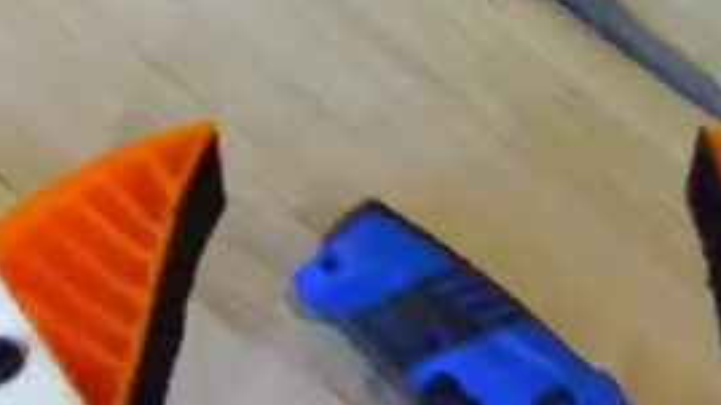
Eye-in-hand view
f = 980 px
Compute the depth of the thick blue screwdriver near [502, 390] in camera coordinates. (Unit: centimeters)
32.0

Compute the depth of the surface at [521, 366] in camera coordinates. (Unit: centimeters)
32.2

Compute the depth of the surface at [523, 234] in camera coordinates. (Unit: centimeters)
39.1

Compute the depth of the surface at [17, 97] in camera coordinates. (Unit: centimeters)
32.5

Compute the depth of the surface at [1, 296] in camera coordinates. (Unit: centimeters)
13.2

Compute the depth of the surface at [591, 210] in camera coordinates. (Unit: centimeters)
41.1

